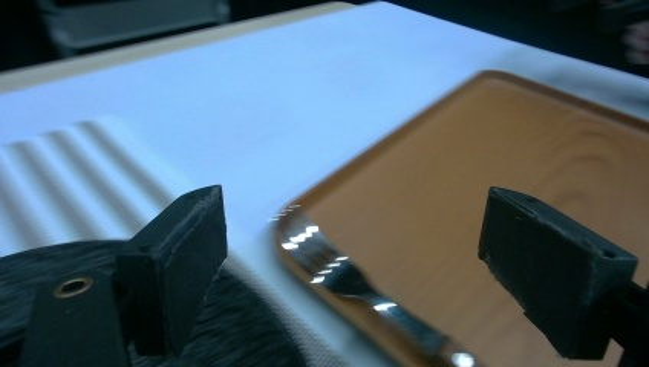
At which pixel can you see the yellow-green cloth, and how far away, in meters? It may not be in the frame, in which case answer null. null
Do you see a fork anywhere? Yes or no? Yes.
